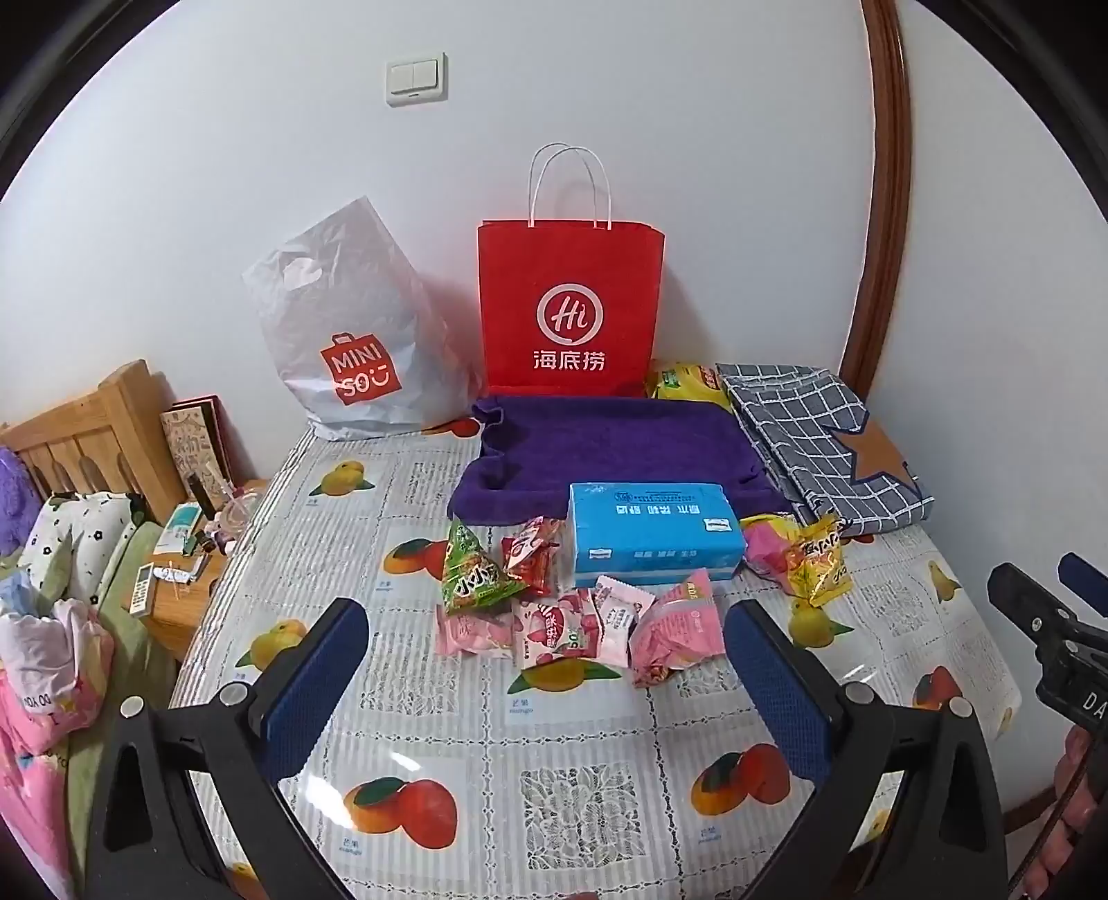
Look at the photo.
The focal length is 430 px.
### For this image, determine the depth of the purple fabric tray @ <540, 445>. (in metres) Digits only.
0.54

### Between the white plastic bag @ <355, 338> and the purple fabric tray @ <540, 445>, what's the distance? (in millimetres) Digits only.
270

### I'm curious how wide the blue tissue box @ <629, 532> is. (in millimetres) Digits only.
93

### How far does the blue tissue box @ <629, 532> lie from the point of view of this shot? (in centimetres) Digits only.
35

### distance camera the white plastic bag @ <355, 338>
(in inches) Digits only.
18

